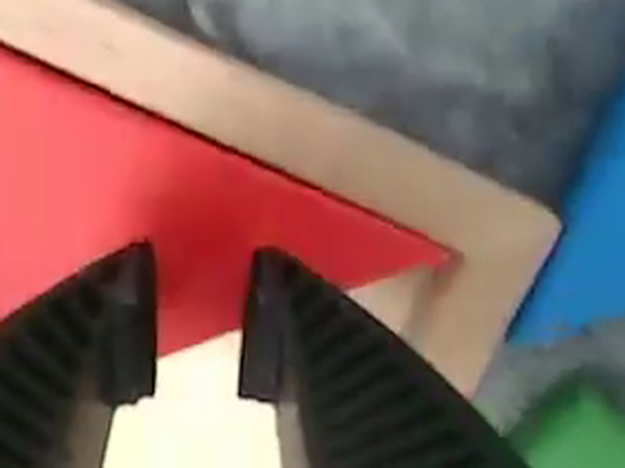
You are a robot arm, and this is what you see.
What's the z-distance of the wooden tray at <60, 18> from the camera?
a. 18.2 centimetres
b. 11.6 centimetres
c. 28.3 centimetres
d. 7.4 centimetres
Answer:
b. 11.6 centimetres
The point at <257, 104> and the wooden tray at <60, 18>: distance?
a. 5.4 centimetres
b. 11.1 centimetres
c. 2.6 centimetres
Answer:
c. 2.6 centimetres
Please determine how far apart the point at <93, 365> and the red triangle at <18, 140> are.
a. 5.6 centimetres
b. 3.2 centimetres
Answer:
b. 3.2 centimetres
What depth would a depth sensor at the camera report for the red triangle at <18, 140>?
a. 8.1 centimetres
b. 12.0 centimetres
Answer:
b. 12.0 centimetres
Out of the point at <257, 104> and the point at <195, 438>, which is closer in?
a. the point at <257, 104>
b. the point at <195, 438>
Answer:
a. the point at <257, 104>
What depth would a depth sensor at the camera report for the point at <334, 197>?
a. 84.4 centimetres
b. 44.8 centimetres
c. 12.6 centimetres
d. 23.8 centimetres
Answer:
c. 12.6 centimetres
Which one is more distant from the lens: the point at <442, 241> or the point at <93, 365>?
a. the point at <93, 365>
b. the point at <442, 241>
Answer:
b. the point at <442, 241>
